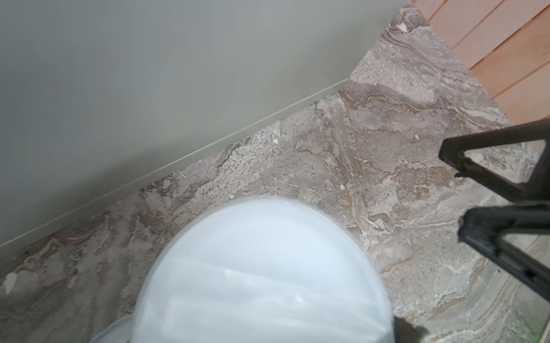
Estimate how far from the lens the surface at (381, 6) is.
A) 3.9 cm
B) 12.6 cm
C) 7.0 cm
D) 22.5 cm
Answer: D
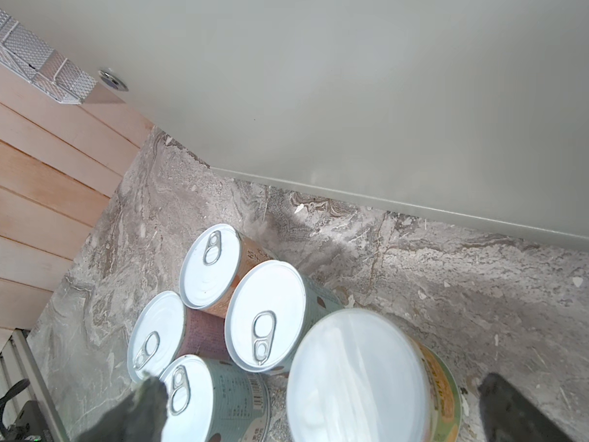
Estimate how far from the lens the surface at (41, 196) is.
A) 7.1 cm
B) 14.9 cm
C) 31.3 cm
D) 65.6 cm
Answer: D
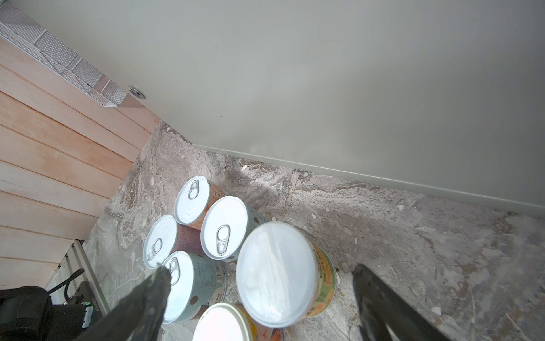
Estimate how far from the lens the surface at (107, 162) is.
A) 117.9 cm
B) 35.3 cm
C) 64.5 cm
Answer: C
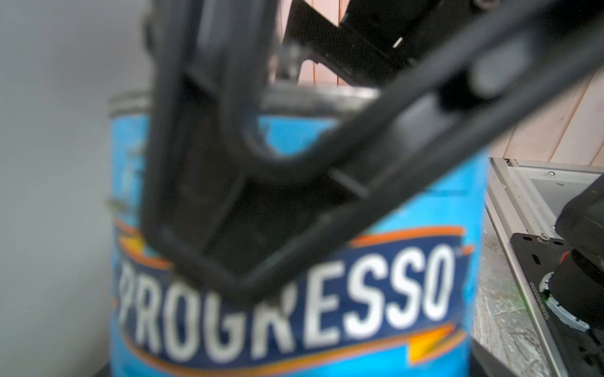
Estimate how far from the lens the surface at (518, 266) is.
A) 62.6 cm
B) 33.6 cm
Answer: B
